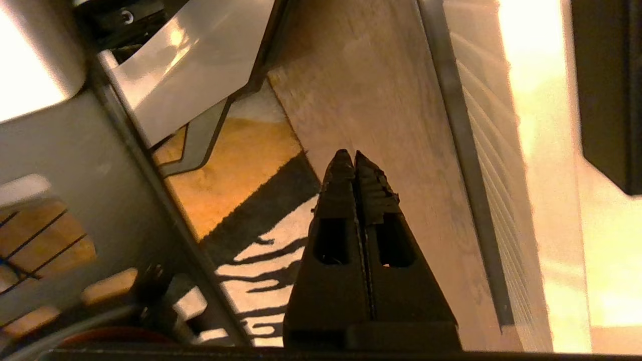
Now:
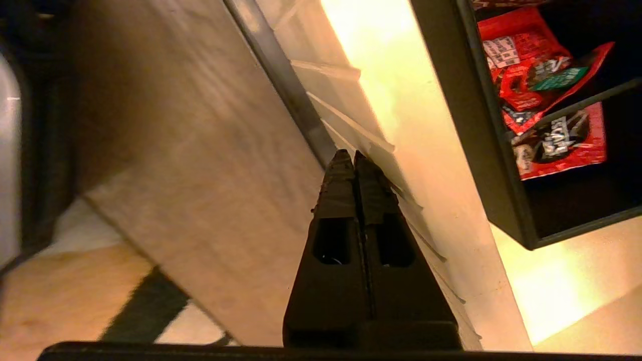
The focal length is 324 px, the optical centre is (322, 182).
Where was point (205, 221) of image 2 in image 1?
[355, 121]
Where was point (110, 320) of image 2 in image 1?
[258, 186]
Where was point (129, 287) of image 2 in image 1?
[278, 162]
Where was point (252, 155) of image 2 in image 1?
[417, 65]
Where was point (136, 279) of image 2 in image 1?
[285, 157]
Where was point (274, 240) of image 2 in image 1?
[410, 157]
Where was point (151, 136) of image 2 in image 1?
[332, 28]
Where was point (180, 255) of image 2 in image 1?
[325, 147]
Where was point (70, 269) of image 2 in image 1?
[241, 135]
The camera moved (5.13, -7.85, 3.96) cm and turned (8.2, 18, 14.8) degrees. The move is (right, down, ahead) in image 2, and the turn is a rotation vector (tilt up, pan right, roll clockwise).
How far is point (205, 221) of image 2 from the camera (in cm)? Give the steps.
Match in image 1: (355, 121)
Lens distortion: small
Corrected for the turn = (355, 121) rotated by (-8.2, -18, -14.8) degrees = (242, 174)
Shift in y = 174 - 221 = -47 px
Pixels from centre = 174 - 182 = -8 px
Depth = (focal length * move down - pixels from centre * move ahead) / shift = (324 * (-7.85) - (-8) * 3.96) / (-47) = (-2543.4 - (-31.68)) / (-47) = -2511.72 / (-47) = 53.4 cm
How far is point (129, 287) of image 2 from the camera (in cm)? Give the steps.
Match in image 1: (278, 162)
Lens distortion: small
Corrected for the turn = (278, 162) rotated by (-8.2, -18, -14.8) degrees = (169, 236)
Shift in y = 236 - 287 = -51 px
Pixels from centre = 236 - 182 = 54 px
Depth = (focal length * move down - pixels from centre * move ahead) / shift = (324 * (-7.85) - 54 * 3.96) / (-51) = (-2543.4 - 213.84) / (-51) = -2757.24 / (-51) = 54.1 cm
